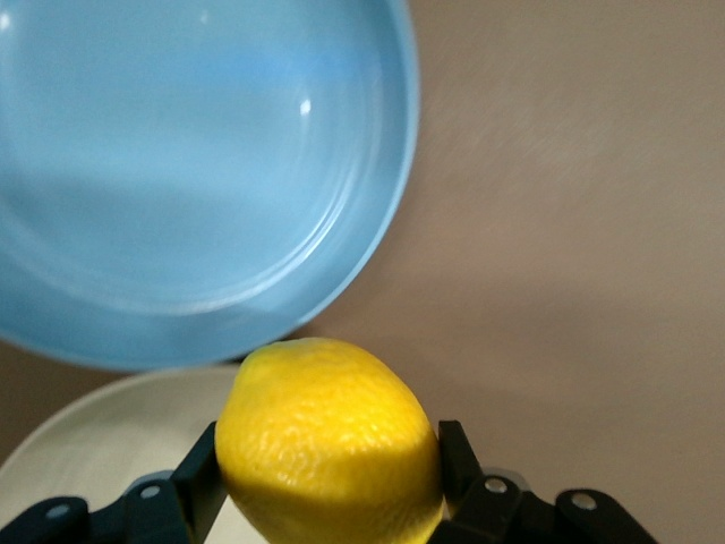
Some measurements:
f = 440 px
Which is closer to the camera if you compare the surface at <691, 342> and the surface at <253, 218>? the surface at <253, 218>
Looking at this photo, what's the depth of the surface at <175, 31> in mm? 159 millimeters
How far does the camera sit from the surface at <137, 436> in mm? 190 millimeters
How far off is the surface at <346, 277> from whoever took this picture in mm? 177 millimeters
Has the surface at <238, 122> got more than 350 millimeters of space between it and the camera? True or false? false
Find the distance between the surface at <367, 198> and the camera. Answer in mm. 179 millimeters
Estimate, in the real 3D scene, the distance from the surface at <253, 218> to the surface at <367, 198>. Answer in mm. 47 millimeters
